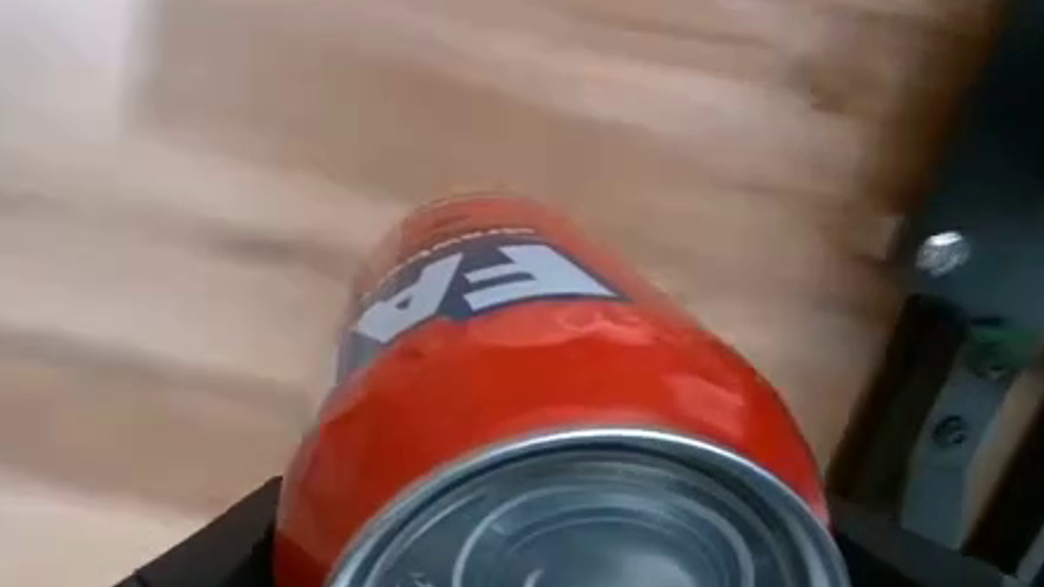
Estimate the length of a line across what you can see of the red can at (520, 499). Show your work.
Real size ≈ 5.4 cm
Endpoints: (281, 499), (823, 499)
Size in the image = 823 − 281 = 542 px
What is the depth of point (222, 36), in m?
0.164
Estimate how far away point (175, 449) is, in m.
0.197
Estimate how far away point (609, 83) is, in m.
0.175
